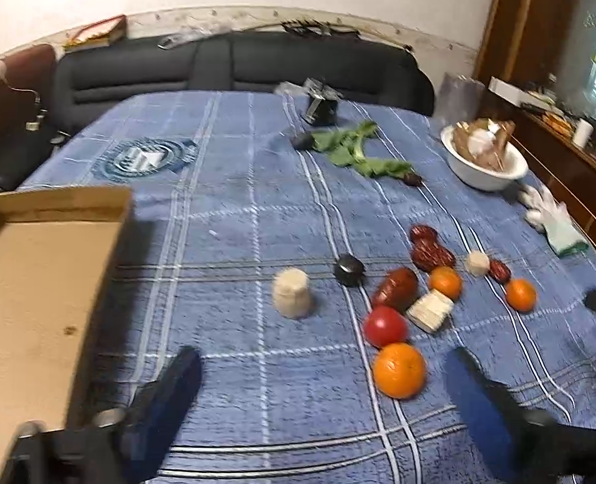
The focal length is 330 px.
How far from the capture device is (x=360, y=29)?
50.63 inches

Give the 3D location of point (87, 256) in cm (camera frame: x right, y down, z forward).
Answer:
(-19.0, 1.1, 24.8)

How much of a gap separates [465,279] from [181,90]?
4.314ft

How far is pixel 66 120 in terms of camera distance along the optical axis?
115.6cm

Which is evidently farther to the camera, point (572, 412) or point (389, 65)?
point (389, 65)

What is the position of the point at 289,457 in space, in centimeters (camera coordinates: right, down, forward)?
(-0.7, 12.1, 15.4)

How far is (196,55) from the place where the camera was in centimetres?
114.9

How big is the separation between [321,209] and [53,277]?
0.900 ft

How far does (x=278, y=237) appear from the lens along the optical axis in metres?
0.30

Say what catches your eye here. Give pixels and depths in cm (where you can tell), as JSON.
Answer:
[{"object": "red tomato", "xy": [385, 326], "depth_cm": 20.9}, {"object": "dark sofa", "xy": [241, 67], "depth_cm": 118.5}, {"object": "open cardboard box", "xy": [9, 320]}, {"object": "dark plum", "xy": [349, 270], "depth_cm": 25.9}]

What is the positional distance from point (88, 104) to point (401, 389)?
63.57 inches

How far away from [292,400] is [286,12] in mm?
1580

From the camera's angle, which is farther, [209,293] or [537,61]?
[537,61]

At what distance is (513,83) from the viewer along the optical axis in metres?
0.94

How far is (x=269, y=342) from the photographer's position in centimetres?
21.6

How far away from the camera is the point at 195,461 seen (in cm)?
14.5

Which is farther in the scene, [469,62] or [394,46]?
[469,62]

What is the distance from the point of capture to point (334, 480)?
0.14m
